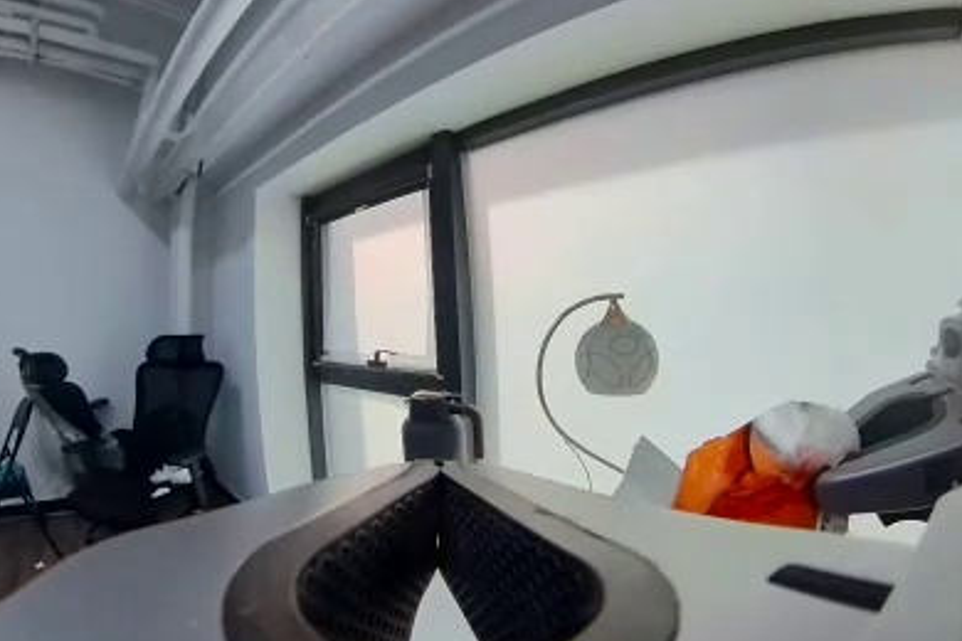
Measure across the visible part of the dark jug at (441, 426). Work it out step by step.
True size: about 16.4 cm
Edges: (403, 426), (482, 426)
Apparent size = 482 - 403 = 79 px
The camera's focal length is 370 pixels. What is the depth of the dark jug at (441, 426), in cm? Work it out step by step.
Depth = focal length * true size / apparent size = 370 * 16.4 / 79 = 76.8 cm
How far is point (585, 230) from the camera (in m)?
1.059
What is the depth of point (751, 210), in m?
0.771
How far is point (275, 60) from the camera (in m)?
1.041
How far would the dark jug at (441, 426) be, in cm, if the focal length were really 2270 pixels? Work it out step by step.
Depth = focal length * true size / apparent size = 2270 * 16.4 / 79 = 471.2 cm
